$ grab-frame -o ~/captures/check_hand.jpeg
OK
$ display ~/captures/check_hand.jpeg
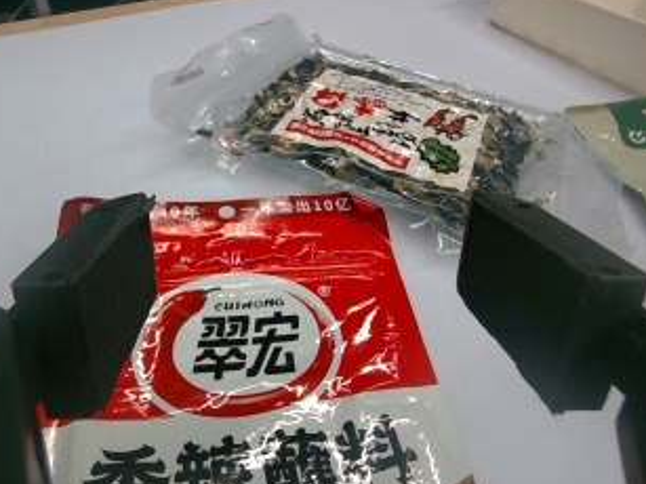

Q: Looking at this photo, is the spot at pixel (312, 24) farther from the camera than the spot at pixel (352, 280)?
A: Yes.
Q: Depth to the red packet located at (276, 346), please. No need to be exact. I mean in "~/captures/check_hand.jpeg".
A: 189mm.
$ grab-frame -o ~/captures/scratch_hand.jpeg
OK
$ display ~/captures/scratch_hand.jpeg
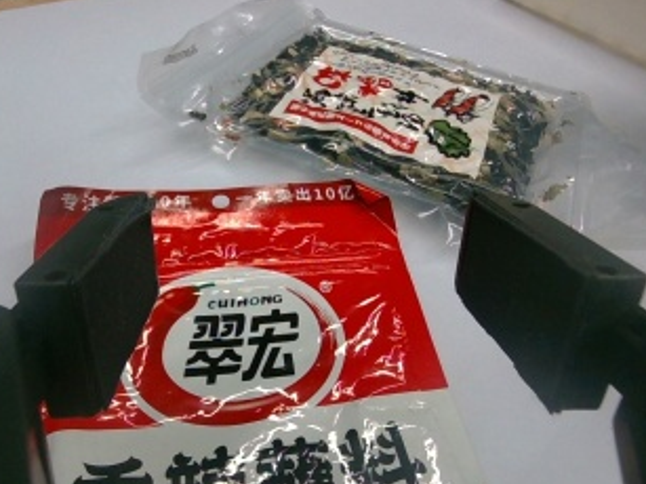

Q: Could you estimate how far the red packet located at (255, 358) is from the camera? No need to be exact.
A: 171mm.
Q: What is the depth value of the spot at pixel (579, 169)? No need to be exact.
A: 256mm.
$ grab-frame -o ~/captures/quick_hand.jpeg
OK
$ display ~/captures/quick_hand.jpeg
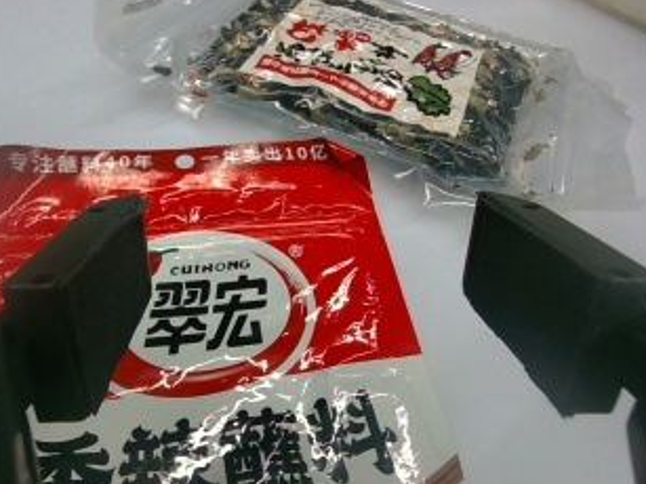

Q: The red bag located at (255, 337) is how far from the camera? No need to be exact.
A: 162mm.
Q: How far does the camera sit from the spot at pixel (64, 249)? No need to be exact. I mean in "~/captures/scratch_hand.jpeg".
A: 77mm.
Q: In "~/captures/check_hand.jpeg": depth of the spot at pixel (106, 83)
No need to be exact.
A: 319mm.
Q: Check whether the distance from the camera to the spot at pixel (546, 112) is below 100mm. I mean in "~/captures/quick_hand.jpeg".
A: No.
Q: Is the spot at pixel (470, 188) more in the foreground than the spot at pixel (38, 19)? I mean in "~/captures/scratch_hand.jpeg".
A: Yes.
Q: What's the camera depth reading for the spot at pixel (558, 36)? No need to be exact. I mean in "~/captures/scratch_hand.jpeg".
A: 412mm.
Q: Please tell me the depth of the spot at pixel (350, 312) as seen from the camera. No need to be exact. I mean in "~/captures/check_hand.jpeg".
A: 204mm.
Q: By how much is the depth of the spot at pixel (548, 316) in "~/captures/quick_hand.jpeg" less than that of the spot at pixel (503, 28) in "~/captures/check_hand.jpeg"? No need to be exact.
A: 384mm.
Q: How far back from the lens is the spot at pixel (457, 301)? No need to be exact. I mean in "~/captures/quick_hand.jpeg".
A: 192mm.
